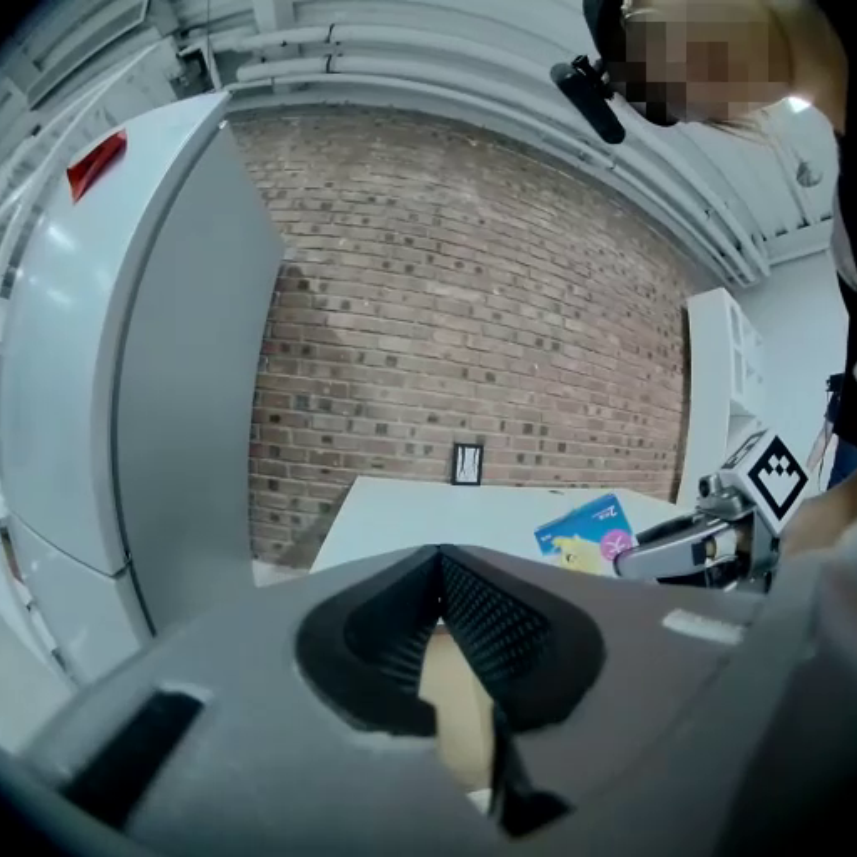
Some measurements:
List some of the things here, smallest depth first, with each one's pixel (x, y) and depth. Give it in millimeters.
- blue yellow book: [588, 539]; 202 mm
- black picture frame: [461, 451]; 882 mm

